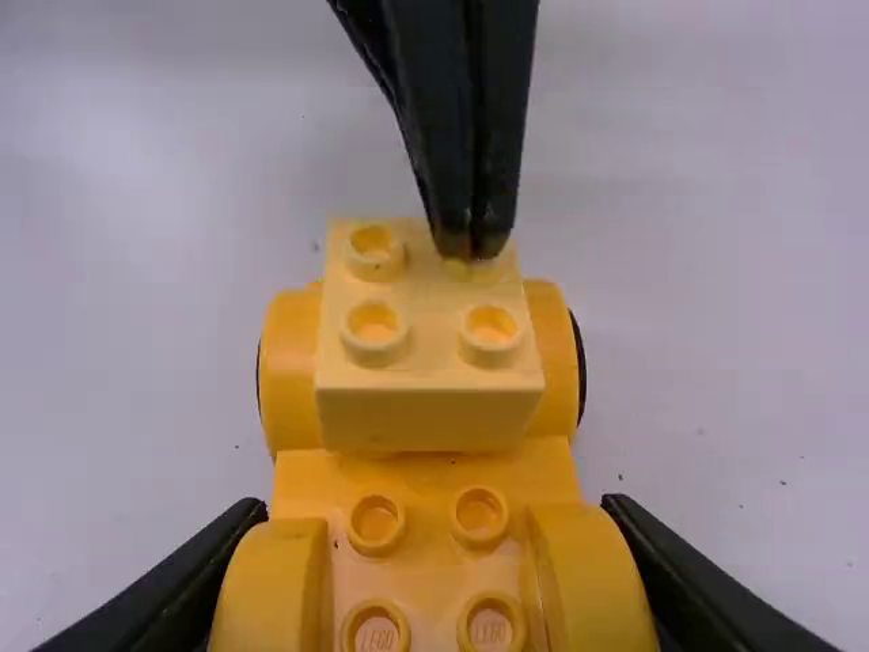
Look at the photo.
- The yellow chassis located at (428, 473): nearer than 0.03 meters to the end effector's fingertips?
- yes
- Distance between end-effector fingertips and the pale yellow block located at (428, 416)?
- The pale yellow block located at (428, 416) is 2.8 centimeters away.
